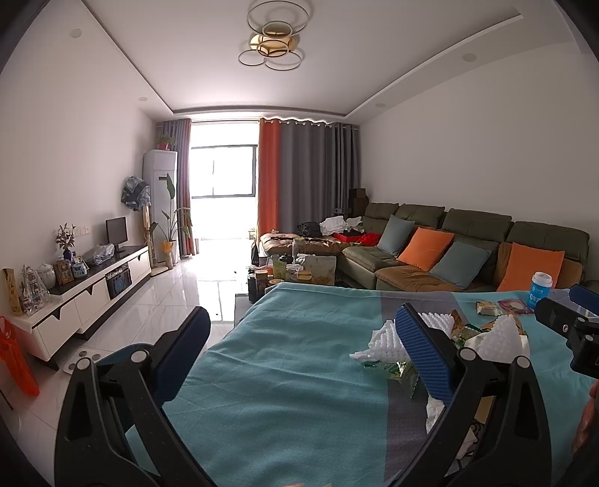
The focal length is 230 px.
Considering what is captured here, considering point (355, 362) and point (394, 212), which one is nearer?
point (355, 362)

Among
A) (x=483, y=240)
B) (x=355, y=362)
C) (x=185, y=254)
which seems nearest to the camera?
(x=355, y=362)

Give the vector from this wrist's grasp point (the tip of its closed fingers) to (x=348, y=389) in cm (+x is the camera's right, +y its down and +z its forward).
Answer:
(5.0, 12.6, 7.9)

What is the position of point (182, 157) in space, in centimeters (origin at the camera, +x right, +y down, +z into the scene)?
(-192.4, -133.0, 315.2)

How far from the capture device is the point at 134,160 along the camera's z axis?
7.936ft

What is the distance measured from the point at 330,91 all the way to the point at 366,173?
4.911 ft

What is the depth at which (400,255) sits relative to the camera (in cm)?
202.9

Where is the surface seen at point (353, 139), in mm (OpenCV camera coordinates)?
(911, -1840, 3808)

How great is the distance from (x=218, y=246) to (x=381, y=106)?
3.581m

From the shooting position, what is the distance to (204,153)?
3.526 m

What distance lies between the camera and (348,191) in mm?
3895

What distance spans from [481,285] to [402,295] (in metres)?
1.326

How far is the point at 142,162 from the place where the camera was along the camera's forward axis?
2.680m

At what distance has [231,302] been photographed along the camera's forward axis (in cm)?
203.8

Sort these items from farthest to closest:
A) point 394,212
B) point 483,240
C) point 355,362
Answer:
point 394,212, point 483,240, point 355,362

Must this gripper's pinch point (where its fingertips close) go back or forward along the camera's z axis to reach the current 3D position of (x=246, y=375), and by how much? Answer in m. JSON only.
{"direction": "forward", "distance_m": 0.102}

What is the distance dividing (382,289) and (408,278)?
296mm

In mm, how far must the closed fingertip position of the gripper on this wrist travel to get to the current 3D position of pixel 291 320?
257

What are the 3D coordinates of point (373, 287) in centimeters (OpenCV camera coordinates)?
(61.5, 40.6, 192.6)

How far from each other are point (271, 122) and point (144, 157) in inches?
84.29

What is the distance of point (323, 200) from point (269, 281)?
9.293 ft

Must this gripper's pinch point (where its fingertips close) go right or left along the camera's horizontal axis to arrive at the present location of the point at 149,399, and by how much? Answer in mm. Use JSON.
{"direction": "left", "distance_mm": 43}

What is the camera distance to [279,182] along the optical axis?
367.5 centimetres

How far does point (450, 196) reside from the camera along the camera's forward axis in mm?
2003

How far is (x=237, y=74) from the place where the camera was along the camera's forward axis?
2.210 metres

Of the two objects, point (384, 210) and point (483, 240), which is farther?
point (384, 210)
